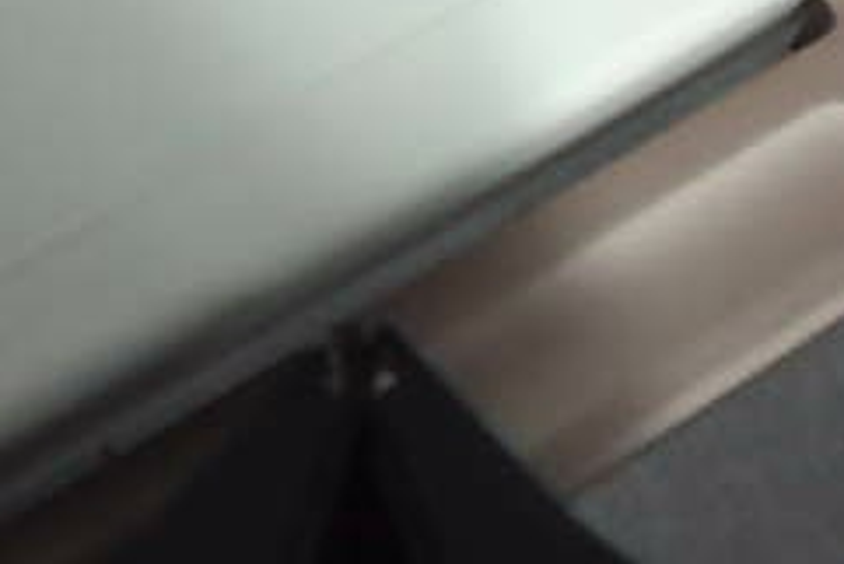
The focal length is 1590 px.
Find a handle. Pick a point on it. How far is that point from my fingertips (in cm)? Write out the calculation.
Where the fingertips would meet: pixel (371, 447), depth ≈ 12.3 cm
Handle: pixel (751, 260), depth ≈ 14.4 cm
Forward = object depth - fingertip depth = 14.4 - 12.3 = 2.1 cm
Right of the fingertips ≈ 3.5 cm
Down from the fingertips ≈ -1.2 cm
Total distance = sqrt(forward^2 + right^2 + down^2) = sqrt(2.1^2 + 3.5^2 + (-1.2)^2) = 4.3 cm
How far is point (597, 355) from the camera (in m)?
0.14
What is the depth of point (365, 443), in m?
0.11
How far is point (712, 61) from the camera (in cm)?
14.7
